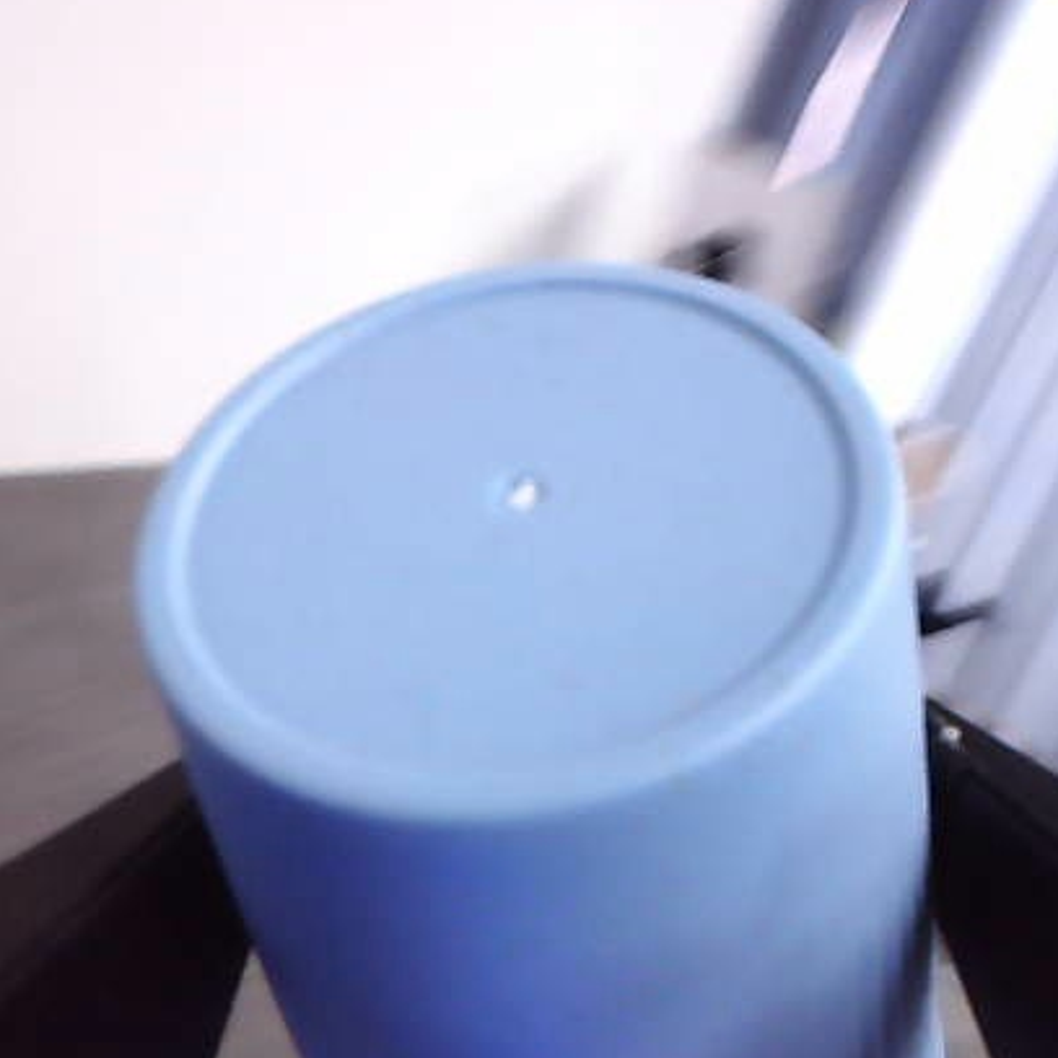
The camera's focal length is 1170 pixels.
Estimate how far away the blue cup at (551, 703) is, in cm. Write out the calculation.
Physical span ≈ 5.4 cm
Endpoints: (174, 722), (922, 686)
Span in the image = √((922 − 174)² + (722 − 686)²) = 749 px
Distance from the camera = focal length × physical span / span in the image = 1170 × 5.4 / 749 = 8.4 cm
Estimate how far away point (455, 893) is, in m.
0.074
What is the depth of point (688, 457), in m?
0.087
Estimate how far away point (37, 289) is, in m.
0.763
